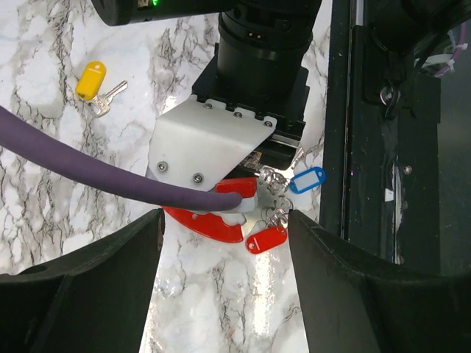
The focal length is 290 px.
Operator: I'd like to know the width of the yellow key.
Robot: 0.9 inches.
